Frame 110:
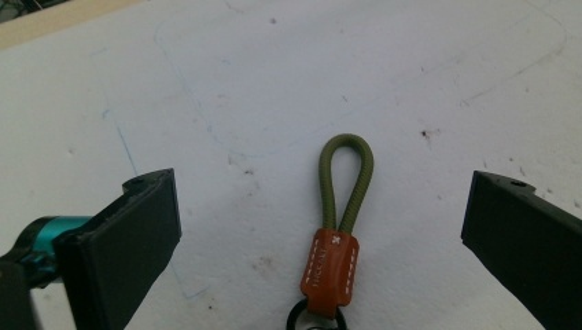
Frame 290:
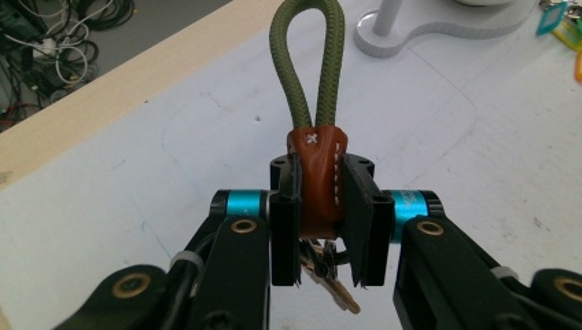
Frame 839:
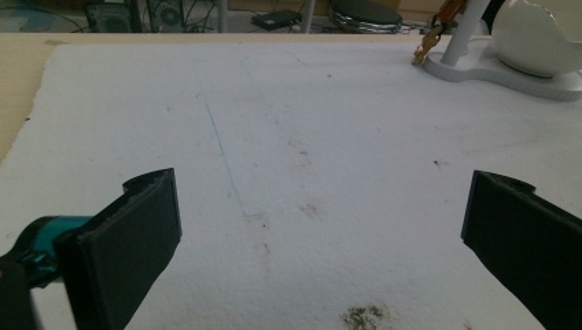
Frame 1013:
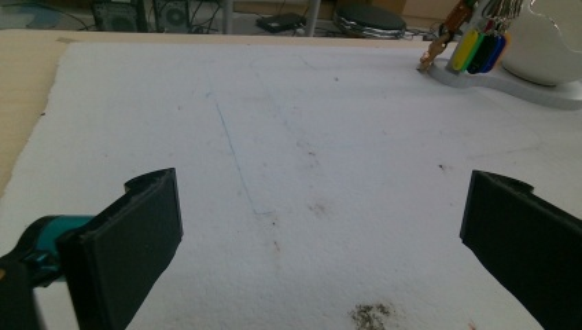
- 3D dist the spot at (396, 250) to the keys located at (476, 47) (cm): 30.1
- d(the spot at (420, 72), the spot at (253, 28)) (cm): 200.9
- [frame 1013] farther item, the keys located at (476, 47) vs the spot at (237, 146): keys located at (476, 47)
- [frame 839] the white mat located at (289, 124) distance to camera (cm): 26.3
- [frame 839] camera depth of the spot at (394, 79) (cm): 36.2
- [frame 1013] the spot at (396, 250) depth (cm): 18.7
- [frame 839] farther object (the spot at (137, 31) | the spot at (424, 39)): spot at (137, 31)
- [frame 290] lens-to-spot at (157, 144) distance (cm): 30.4
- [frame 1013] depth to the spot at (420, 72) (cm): 40.7
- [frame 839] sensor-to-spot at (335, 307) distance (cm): 15.4
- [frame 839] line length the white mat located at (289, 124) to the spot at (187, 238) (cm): 13.4
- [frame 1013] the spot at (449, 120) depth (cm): 32.0
